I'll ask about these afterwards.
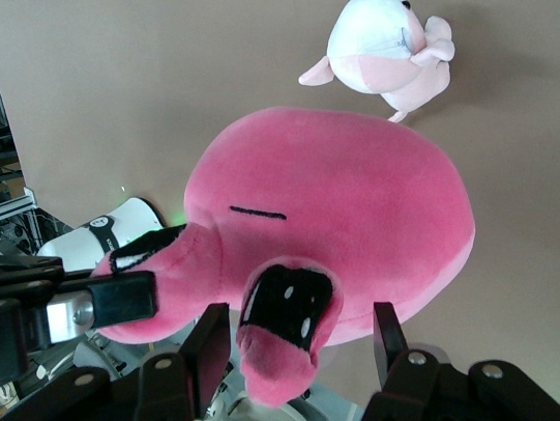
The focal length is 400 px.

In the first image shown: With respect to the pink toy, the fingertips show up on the left side of the frame.
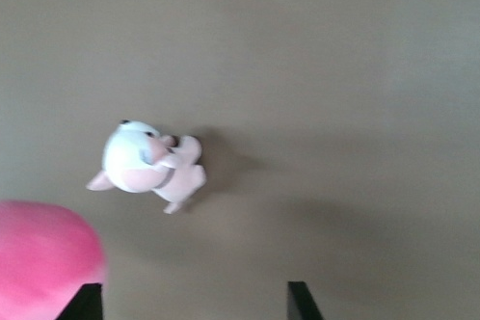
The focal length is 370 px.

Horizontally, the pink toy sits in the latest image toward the left.
